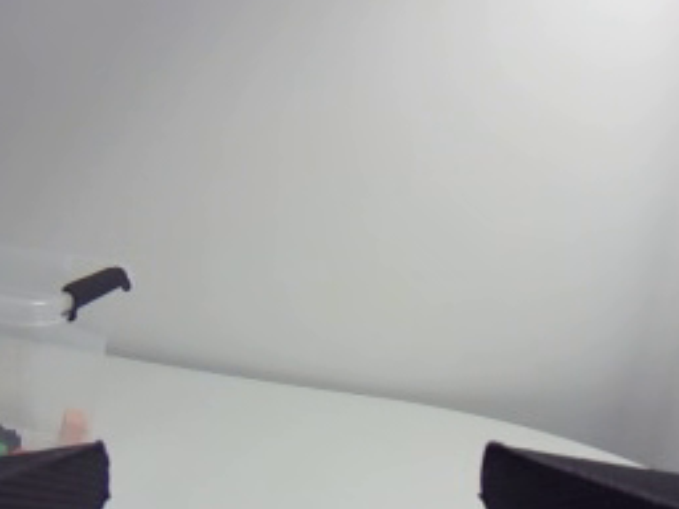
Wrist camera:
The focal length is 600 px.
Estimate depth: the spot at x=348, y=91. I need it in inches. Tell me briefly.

The spot at x=348, y=91 sits 30.2 in from the camera.

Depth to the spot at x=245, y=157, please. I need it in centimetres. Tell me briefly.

The spot at x=245, y=157 lies at roughly 77.6 cm from the camera.

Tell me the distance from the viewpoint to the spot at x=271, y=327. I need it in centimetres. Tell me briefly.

Looking through the camera, the spot at x=271, y=327 is about 80.9 cm away.

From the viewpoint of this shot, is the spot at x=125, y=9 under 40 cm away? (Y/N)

N

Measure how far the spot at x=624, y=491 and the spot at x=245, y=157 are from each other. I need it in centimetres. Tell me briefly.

The estimated distance from the spot at x=245, y=157 to the spot at x=624, y=491 is 74.2 cm.

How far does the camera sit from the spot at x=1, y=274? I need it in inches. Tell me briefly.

From the lens, the spot at x=1, y=274 is about 20.7 in away.

